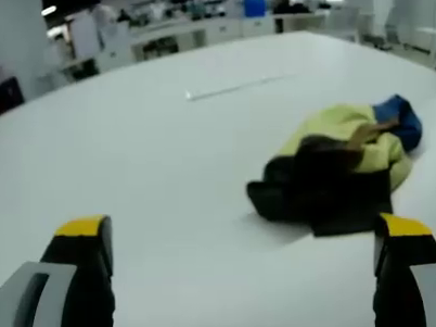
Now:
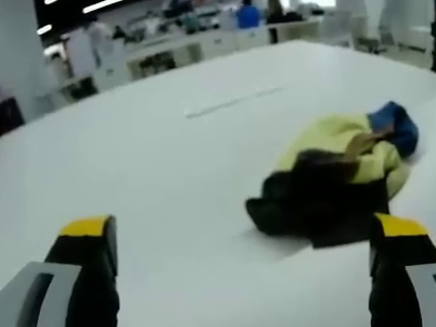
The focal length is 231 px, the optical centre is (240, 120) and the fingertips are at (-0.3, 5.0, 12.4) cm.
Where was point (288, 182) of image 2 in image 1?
[291, 167]
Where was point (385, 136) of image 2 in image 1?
[390, 128]
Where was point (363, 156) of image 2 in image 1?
[368, 146]
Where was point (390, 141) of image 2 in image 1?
[395, 133]
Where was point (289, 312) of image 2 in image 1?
[288, 302]
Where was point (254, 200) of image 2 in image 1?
[255, 183]
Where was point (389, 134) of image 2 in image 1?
[394, 126]
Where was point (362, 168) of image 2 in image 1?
[366, 158]
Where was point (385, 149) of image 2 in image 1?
[389, 140]
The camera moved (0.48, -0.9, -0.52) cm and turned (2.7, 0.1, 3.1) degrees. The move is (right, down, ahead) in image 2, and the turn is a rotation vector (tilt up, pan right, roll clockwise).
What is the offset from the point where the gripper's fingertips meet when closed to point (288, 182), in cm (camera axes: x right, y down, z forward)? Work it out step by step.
In image 1: (291, 167)
Lens distortion: small
Corrected for the turn = (291, 167) rotated by (-2.7, -0.1, -3.1) degrees = (294, 176)
Parallax in x = 294 - 288 = 6 px, too small to triangulate
Depth by eye ≈ 22.1 cm
Right of the camera ≈ 4.8 cm
Down from the camera ≈ 6.1 cm
Offset = (right, down, depth) - fingertips = (4.8, 6.1, 22.1) - (-0.3, 5.0, 12.4) = (5.1, 1.1, 9.7) cm
Between the fingers? no
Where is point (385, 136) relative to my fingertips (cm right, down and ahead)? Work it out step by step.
In image 1: (390, 128)
Lens distortion: too large to triangulate
Depth by eye ≈ 26.0 cm
Right of the camera ≈ 19.1 cm
Down from the camera ≈ 2.0 cm
Offset = (right, down, depth) - fingertips = (19.1, 2.0, 26.0) - (-0.3, 5.0, 12.4) = (19.4, -3.0, 13.6) cm
Between the fingers? no
